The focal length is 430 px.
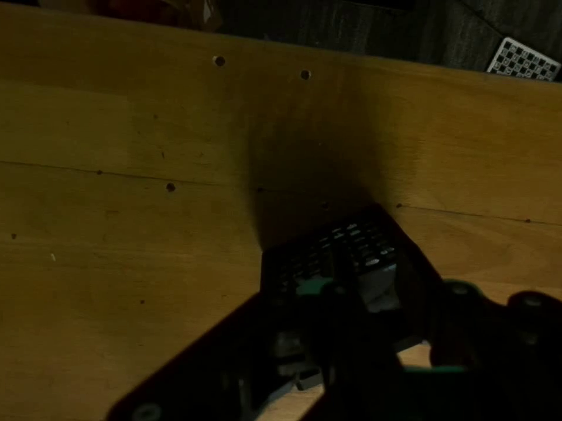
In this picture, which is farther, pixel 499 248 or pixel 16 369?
pixel 16 369

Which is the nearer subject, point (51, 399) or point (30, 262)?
point (30, 262)

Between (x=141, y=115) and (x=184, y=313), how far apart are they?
21.6 centimetres

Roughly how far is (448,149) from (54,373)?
19.68 inches

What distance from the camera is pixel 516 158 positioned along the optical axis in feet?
1.421

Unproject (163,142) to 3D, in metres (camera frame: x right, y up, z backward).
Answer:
(-0.114, 0.066, -0.423)

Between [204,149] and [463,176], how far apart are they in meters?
0.265

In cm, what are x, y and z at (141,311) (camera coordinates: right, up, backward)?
(-15.3, -11.1, -47.7)

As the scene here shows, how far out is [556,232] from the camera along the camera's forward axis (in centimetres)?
45.9

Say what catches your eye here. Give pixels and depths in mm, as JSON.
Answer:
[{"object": "checkered board", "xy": [524, 61], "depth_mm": 1228}]

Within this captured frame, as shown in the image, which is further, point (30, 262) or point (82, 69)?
point (30, 262)

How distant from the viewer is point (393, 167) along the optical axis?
1.422ft

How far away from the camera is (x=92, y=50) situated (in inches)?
15.67

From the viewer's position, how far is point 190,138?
0.422 m

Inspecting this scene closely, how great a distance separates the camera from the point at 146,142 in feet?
1.386

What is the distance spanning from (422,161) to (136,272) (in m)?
0.321

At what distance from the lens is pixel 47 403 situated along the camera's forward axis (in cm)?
51.2

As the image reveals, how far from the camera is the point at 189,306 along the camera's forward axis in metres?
0.476
